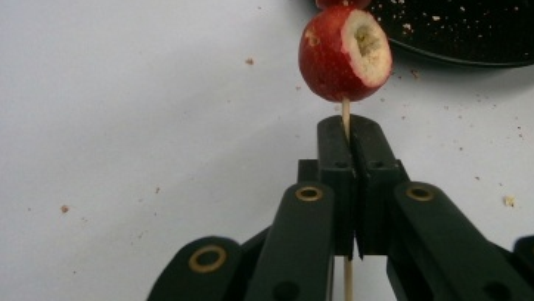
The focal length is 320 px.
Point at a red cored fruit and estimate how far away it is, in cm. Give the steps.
Pixel: (345, 61)
Endpoints: (345, 6), (345, 98)
Size in the image = 98 - 6 = 92 px
Real size ≈ 2.5 cm
Depth = focal length × real size / size in the image = 320 × 2.5 / 92 = 8.7 cm
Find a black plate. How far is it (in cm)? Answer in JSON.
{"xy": [478, 6], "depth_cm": 22.2}
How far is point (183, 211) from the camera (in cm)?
13.2
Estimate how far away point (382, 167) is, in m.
0.08
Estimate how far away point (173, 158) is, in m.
0.14
